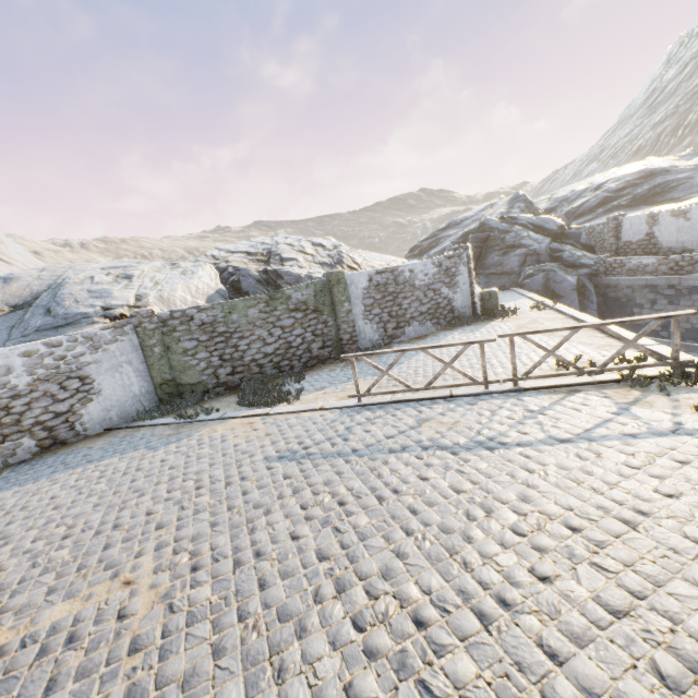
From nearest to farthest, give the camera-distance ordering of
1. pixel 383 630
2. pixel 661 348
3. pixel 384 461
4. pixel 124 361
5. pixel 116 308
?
1. pixel 383 630
2. pixel 384 461
3. pixel 661 348
4. pixel 124 361
5. pixel 116 308

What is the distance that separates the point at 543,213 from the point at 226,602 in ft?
117

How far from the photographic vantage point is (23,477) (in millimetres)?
8156

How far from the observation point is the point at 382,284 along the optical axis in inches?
528

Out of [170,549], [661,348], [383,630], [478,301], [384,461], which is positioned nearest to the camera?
[383,630]

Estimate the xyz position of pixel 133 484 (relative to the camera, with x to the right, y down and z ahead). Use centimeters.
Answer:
(-417, 263, 676)

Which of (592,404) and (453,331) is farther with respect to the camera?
(453,331)

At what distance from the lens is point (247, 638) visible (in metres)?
3.34

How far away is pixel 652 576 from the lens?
10.4 ft

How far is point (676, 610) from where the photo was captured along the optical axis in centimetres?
287

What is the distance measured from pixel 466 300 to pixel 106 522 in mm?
13828

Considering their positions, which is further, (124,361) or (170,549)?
(124,361)

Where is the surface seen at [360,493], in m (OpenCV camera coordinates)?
(0.17, 2.13, 5.14)

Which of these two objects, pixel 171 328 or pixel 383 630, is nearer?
pixel 383 630

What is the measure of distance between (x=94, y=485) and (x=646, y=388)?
10.9m

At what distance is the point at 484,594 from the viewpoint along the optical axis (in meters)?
3.31

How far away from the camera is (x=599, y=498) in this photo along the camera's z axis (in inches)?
164

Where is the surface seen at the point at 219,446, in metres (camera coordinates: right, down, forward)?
(-2.85, 2.15, 7.69)

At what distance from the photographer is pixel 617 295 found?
18766 mm

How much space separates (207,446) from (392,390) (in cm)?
436

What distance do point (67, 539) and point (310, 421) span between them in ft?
15.0

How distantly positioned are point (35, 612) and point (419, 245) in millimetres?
34886

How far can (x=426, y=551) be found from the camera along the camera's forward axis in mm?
3918
